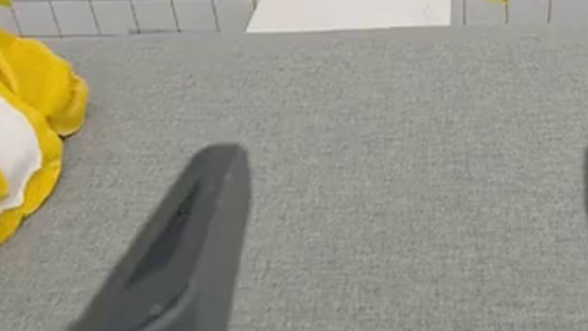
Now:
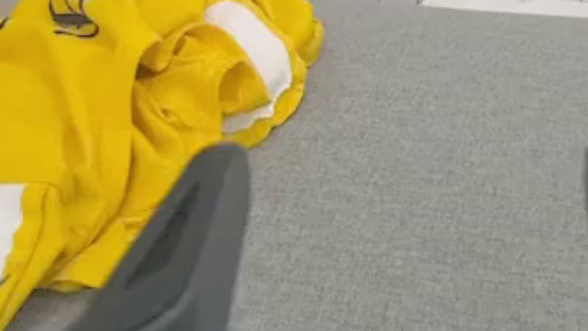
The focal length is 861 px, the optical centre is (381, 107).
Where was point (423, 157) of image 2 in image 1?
hidden
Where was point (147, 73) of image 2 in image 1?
out of view
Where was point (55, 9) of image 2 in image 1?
out of view
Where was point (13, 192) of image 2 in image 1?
out of view
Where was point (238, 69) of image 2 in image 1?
out of view
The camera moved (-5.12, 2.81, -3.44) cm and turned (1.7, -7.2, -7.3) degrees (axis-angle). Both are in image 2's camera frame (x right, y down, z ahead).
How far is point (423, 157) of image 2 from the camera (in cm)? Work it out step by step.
In image 1: hidden, so can't triangulate
Depth by eye: about 36.1 cm
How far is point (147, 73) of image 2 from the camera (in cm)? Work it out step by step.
In image 1: out of view, so can't triangulate
Depth by eye: about 35.7 cm
